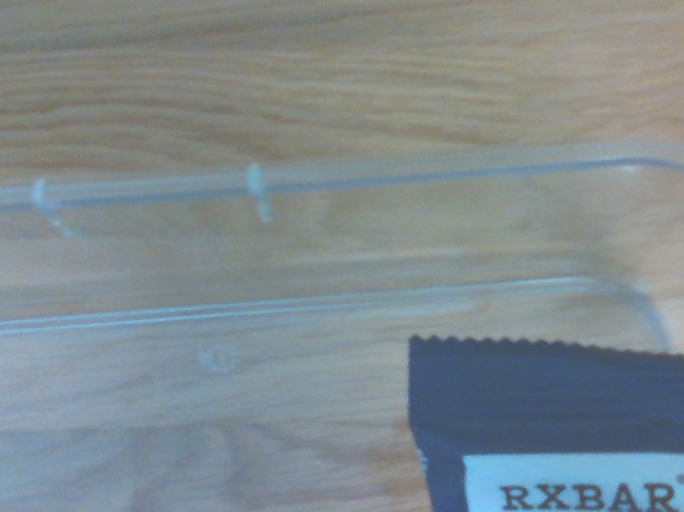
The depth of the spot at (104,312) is 27 centimeters.
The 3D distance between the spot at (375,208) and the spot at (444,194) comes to 2 centimeters.
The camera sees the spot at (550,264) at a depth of 27 centimeters.
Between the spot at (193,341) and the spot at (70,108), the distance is 7 centimeters.
